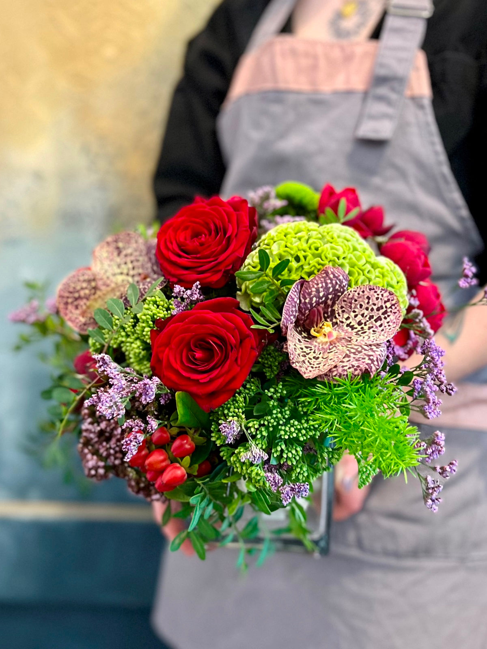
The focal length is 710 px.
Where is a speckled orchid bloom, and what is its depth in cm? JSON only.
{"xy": [338, 326], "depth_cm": 47.1}
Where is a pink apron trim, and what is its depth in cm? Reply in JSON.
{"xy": [317, 69], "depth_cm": 75.6}
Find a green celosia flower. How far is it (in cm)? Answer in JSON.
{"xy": [321, 255], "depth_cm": 47.9}
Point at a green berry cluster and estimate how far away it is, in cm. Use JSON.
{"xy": [138, 332], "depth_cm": 49.7}
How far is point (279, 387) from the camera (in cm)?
47.6
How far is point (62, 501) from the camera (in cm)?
106.7
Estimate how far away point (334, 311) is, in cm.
47.3
